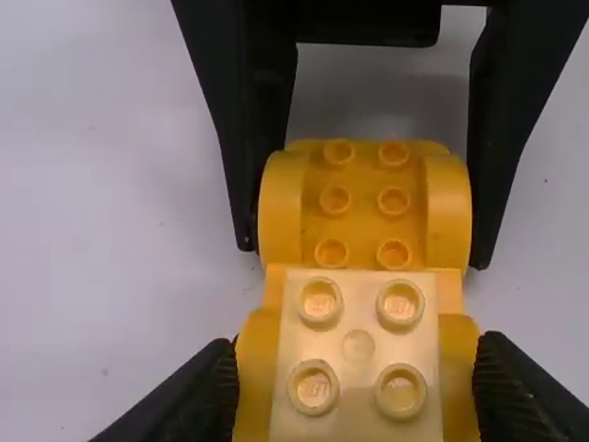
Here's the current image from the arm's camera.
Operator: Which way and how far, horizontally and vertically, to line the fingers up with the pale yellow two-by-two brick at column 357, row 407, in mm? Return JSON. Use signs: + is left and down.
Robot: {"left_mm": 0, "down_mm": 4}
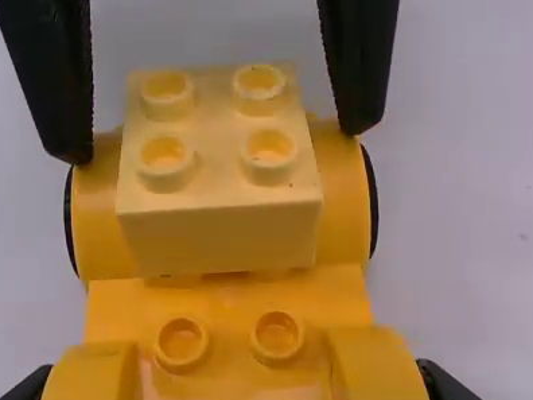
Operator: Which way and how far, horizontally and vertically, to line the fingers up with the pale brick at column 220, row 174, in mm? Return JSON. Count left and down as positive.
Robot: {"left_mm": 3, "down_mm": -39}
